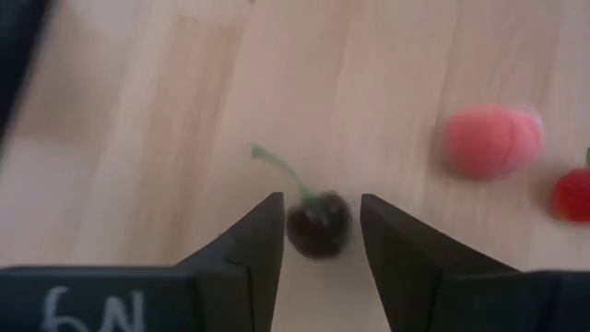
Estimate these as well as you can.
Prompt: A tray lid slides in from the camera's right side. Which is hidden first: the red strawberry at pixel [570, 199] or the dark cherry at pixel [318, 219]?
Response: the red strawberry

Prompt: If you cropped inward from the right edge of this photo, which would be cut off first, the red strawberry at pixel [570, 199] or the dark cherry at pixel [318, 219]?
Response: the red strawberry

